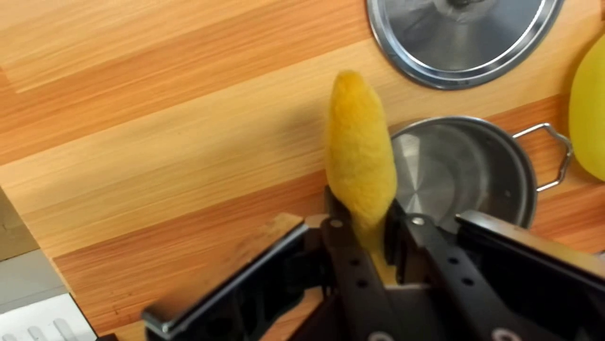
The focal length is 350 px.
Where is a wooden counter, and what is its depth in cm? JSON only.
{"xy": [165, 137], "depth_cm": 19.0}
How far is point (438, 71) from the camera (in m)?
0.181
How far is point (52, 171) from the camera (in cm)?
19.3
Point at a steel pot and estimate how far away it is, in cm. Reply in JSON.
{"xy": [530, 189], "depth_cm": 18.5}
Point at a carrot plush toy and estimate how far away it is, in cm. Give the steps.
Position in the image: (361, 146)
Endpoints: (328, 182), (396, 173)
Size in the image = sqrt((396 - 328)**2 + (182 - 173)**2) = 69 px
Physical size ~ 2.8 cm
Depth = focal length * physical size / size in the image = 350 * 2.8 / 69 = 14.2 cm
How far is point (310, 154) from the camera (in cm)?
19.7
